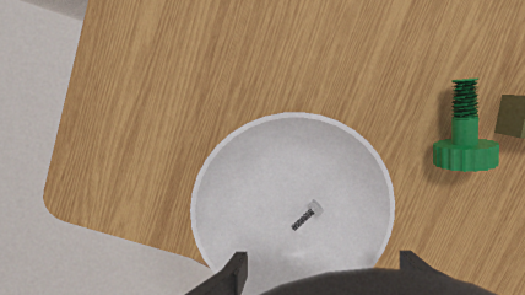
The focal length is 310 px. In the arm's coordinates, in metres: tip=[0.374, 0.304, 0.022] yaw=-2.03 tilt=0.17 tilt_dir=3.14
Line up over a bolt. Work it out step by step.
Bolt: at (308, 214)
Going straight down, the gripper lands at: (306, 206)
Error right in the image: about 0.000 m
Error up in the image: about -0.003 m
Image right, in the arm's axes = (cos(yaw), sin(yaw)) = (cos(-2.03), sin(-2.03)) = (-0.443, -0.896)
Image up, in the arm's axes = (-sin(yaw), cos(yaw)) = (0.896, -0.443)
Move = error right * image right + error up * image up = 0.000 * (-0.443, -0.896) + (-0.003) * (0.896, -0.443) = (-0.003, 0.001) m
Goal = tip + move = (0.374, 0.304) + (-0.003, 0.001) = (0.371, 0.305) m
Length of the move = sqrt((-0.003)^2 + 0.001^2) = 0.003 m
Lined up before moving (within 0.02 m)? 0.003 < 0.02, so yes
